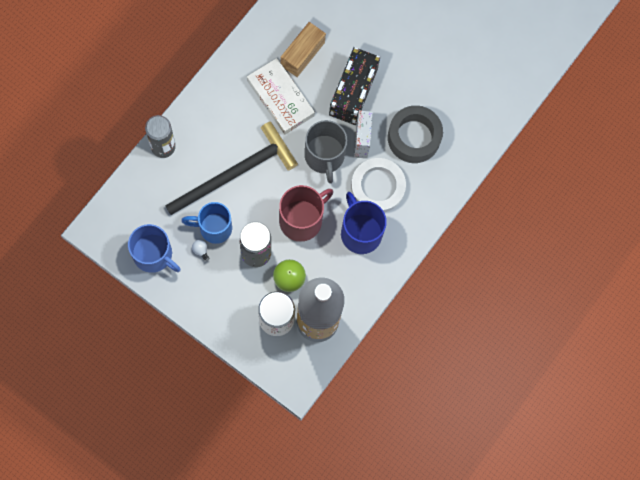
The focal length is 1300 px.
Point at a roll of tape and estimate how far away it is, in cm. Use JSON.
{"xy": [420, 117], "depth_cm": 279.8}
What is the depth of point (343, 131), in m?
2.71
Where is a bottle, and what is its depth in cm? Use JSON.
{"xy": [319, 309], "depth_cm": 245.1}
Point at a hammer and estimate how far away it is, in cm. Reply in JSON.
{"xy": [239, 169], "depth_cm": 276.2}
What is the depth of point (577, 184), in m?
3.60
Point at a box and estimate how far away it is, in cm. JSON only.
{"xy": [280, 96], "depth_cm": 280.1}
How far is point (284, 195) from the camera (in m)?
2.66
